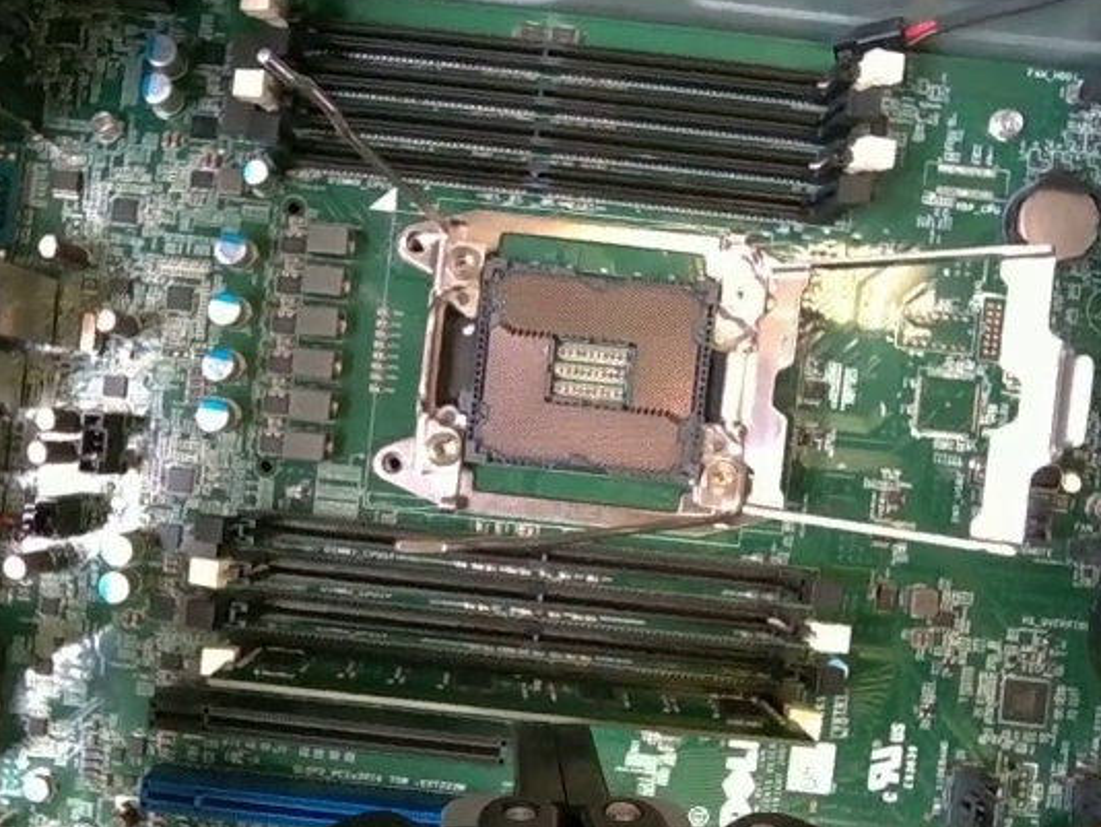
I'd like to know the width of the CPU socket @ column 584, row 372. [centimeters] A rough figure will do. 6 cm
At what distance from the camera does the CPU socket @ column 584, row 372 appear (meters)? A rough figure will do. 0.21 m
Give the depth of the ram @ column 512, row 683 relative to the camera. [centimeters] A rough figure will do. 19 cm
